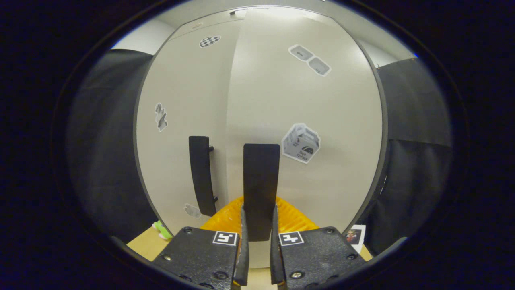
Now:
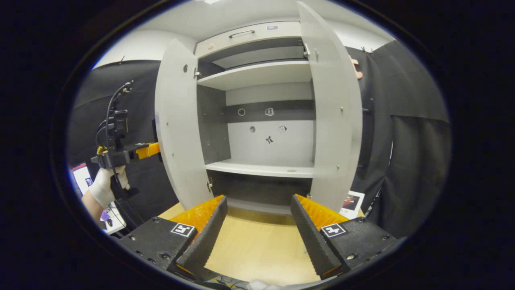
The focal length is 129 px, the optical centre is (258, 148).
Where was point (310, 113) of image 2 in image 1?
hidden
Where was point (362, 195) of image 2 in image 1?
[363, 227]
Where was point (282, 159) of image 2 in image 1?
hidden
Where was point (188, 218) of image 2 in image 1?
on the gripper
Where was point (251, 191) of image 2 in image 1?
hidden
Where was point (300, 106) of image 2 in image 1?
hidden
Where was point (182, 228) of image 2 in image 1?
on the gripper
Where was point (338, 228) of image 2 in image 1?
on the gripper
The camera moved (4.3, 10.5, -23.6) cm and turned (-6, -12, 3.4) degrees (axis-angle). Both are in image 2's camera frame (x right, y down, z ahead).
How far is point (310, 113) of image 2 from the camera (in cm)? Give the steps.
In image 1: hidden, so can't triangulate
Estimated depth ≈ 62.4 cm
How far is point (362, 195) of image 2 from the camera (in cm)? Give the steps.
In image 1: (363, 227)
Lens distortion: too large to triangulate
Estimated depth ≈ 50.0 cm
